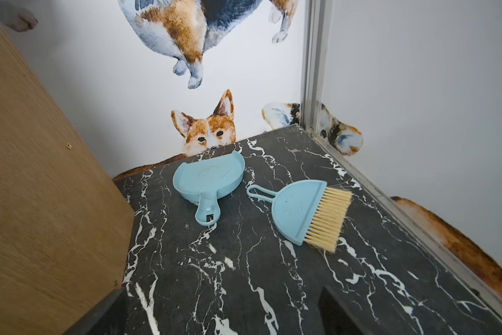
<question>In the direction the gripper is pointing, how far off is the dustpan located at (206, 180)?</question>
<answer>about 311 millimetres</answer>
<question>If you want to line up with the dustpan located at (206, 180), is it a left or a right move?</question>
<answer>left</answer>
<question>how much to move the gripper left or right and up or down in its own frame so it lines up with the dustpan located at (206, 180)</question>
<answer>left by 42 millimetres, down by 92 millimetres</answer>
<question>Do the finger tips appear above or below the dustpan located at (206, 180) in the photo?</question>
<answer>below</answer>
